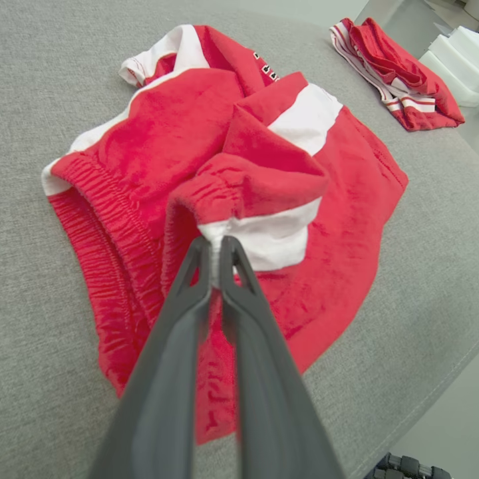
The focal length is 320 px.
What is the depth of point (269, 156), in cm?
16.4
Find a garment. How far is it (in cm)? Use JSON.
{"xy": [299, 191], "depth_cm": 12.5}
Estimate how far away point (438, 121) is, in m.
0.446
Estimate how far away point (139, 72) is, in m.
0.227
